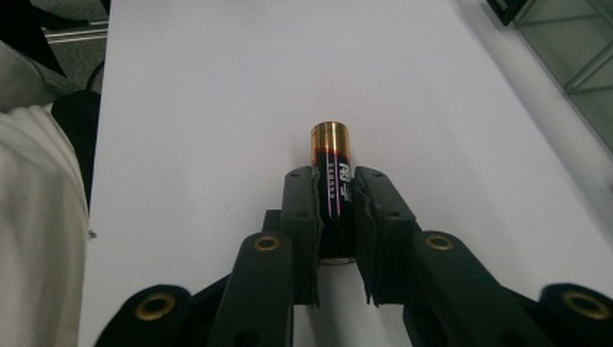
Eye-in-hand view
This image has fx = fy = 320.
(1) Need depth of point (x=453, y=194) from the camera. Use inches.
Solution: 4.9 in.
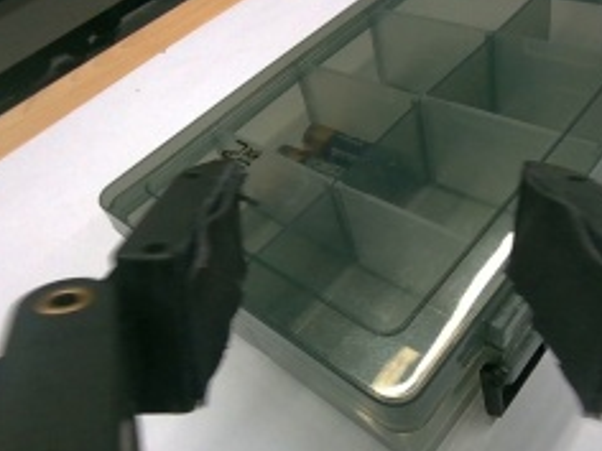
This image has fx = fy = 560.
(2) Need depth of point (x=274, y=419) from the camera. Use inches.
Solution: 6.8 in.
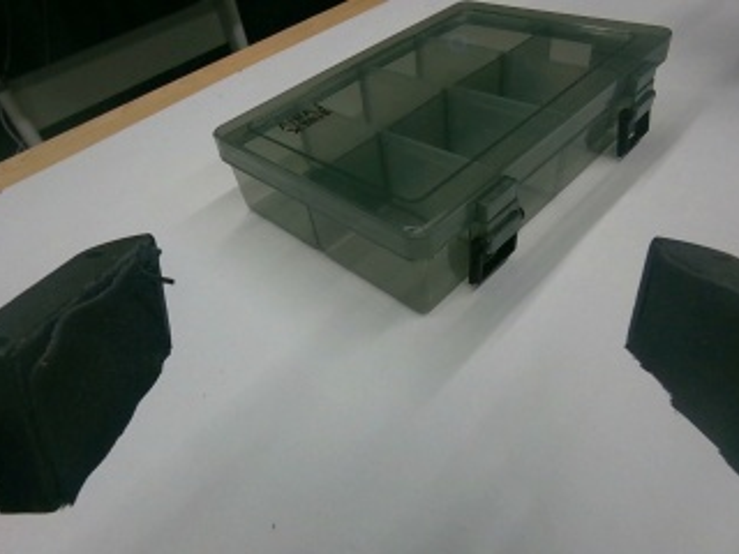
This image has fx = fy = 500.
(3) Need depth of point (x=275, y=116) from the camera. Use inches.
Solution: 10.0 in.
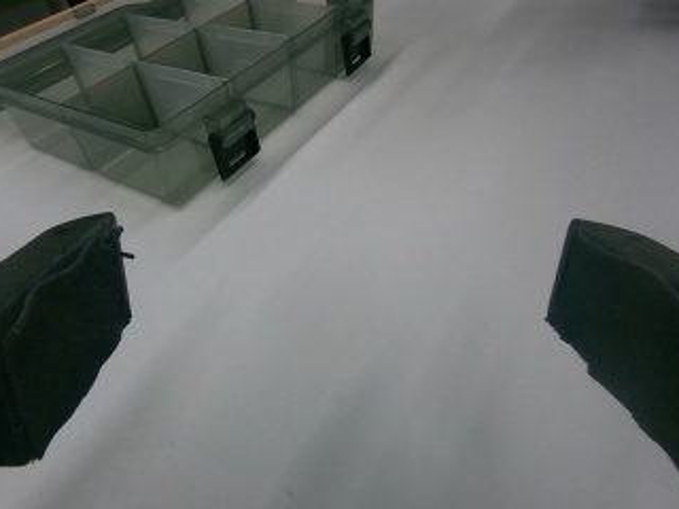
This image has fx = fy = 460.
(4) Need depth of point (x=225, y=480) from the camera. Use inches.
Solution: 5.0 in.
